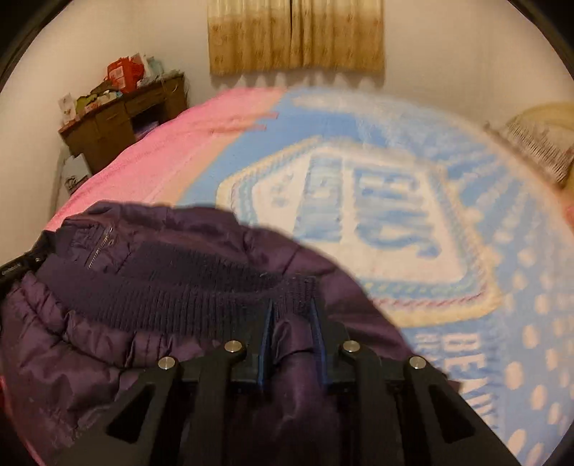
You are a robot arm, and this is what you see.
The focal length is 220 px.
Q: what is distance between the jacket at pixel <143, 287> and the blue printed blanket at pixel <412, 215>
A rough figure will do.
A: It comes to 267 mm.
Q: What is the depth value of the blue printed blanket at pixel <412, 215>? A rough figure will do.
A: Maybe 215 mm.
Q: Identify the one closer to the camera: the spot at <306, 330> or the jacket at pixel <143, 287>.
A: the spot at <306, 330>
